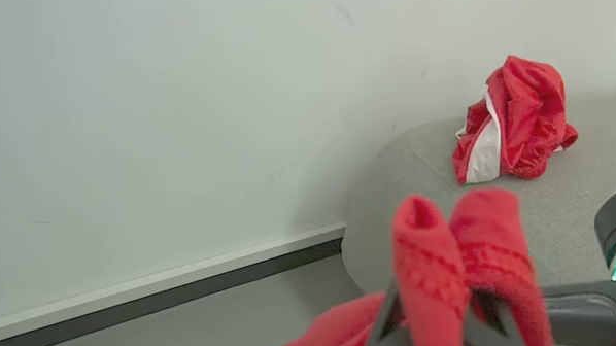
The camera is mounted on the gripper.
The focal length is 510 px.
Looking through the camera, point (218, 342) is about 757 mm away.
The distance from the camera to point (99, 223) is 670 mm.
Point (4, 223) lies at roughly 612 mm from the camera.
